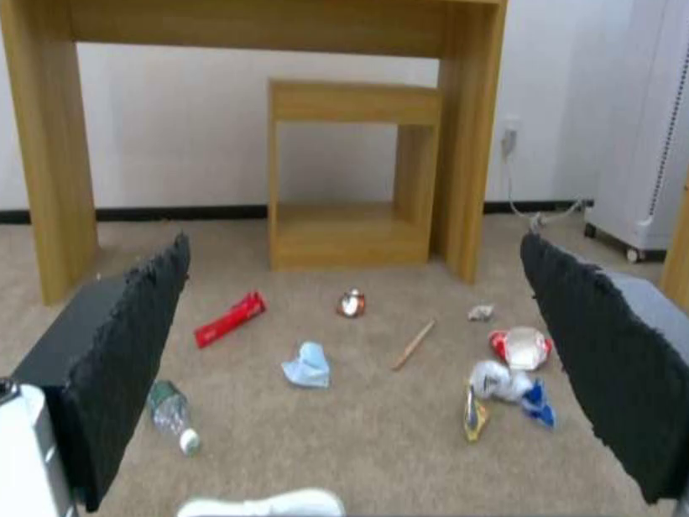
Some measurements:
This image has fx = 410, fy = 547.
Q1. What's the distance to pixel x=614, y=56 from the camera position?
A. 0.99 m B. 2.02 m C. 4.13 m
A1. B

Q2. Give the depth of pixel x=474, y=196 relative to the camera.
A. 5.91 m B. 1.34 m C. 2.82 m D. 0.64 m
A2. B

Q3. Need depth of pixel x=140, y=13 from the camera.
A. 1.29 m B. 0.67 m
A3. A

Q4. Estimate the distance between the camera and pixel x=243, y=56.
A. 0.51 m B. 1.67 m C. 0.93 m D. 0.28 m
A4. B

Q5. What's the depth to pixel x=354, y=190?
A. 3.89 m B. 1.90 m
A5. B

Q6. Taking depth into account, what's the distance between pixel x=140, y=13 and pixel x=467, y=457?
A. 2.44 m B. 1.39 m C. 0.79 m
A6. B

Q7. Pixel x=243, y=56 is how far from pixel x=341, y=117?
A. 0.20 m B. 0.61 m C. 0.35 m D. 0.11 m
A7. B

